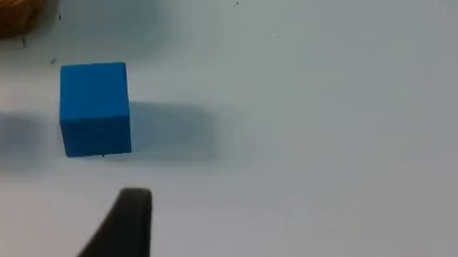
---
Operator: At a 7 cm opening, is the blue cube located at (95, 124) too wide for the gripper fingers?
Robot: no
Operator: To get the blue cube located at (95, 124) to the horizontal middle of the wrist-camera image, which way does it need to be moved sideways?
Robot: right
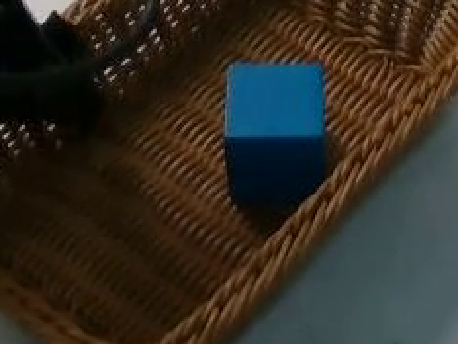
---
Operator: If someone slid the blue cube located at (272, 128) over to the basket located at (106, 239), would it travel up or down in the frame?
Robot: down
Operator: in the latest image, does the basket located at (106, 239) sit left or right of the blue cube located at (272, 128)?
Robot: left
